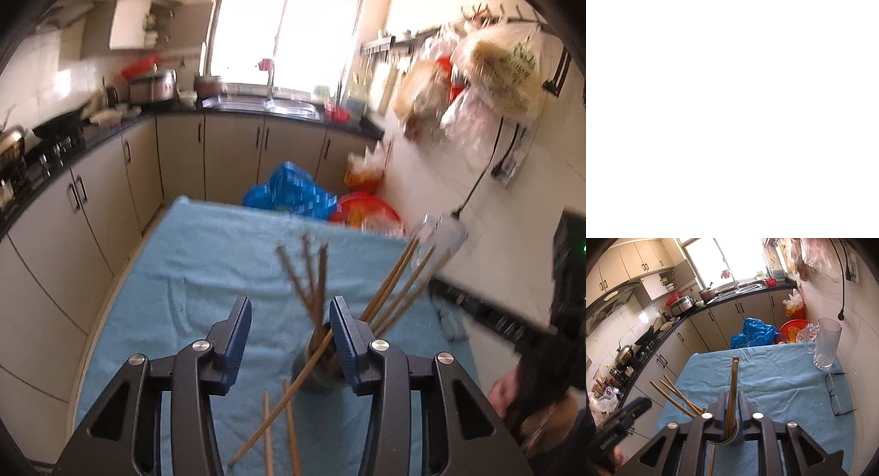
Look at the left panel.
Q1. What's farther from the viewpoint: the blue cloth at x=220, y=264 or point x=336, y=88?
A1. point x=336, y=88

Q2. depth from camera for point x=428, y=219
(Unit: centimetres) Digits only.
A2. 42.3

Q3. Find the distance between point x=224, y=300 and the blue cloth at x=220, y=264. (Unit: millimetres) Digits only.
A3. 79

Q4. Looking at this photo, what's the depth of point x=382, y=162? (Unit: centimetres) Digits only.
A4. 106.0

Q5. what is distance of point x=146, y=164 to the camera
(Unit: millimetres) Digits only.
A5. 1156

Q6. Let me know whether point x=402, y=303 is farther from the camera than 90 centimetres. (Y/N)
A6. N

